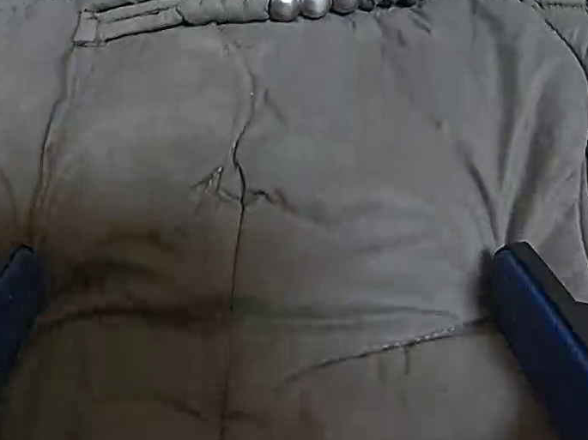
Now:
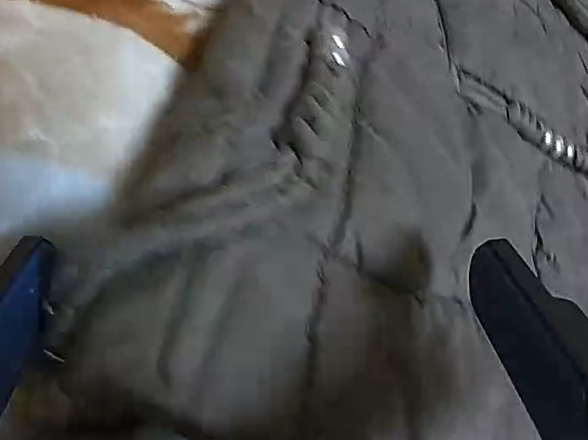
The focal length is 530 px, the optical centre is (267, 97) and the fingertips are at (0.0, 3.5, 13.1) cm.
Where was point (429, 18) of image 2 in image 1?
out of view
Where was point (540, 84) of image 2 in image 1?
out of view
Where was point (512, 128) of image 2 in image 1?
[194, 28]
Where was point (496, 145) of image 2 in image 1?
[157, 68]
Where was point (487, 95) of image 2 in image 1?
[142, 13]
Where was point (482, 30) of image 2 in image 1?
out of view
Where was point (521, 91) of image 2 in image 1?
out of view
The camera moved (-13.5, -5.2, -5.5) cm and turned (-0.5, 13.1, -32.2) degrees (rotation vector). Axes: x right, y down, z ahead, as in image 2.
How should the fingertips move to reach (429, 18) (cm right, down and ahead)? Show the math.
Same point in image 1: out of view, so can't triangulate
Estimated depth: about 19.9 cm
Right of the camera: about 6.3 cm
Down from the camera: about -3.1 cm
Offset = (right, down, depth) - fingertips = (6.3, -3.1, 19.9) - (0.0, 3.5, 13.1) = (6.3, -6.6, 6.8) cm
Is that point where the fingertips would close? no
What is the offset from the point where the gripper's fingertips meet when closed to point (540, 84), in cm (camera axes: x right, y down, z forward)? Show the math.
Same point in image 1: out of view, so can't triangulate
Estimated depth: about 22.4 cm
Right of the camera: about 12.7 cm
Down from the camera: about -0.6 cm
Offset = (right, down, depth) - fingertips = (12.7, -0.6, 22.4) - (0.0, 3.5, 13.1) = (12.7, -4.1, 9.3) cm
Is that point where the fingertips would close? no
